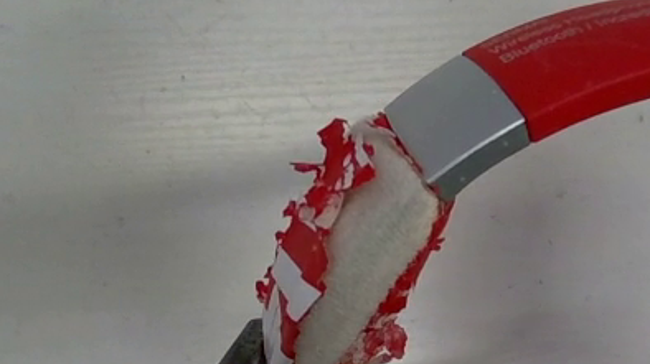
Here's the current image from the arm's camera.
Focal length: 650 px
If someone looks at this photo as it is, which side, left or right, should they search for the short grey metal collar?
right

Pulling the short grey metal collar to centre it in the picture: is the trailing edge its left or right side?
right

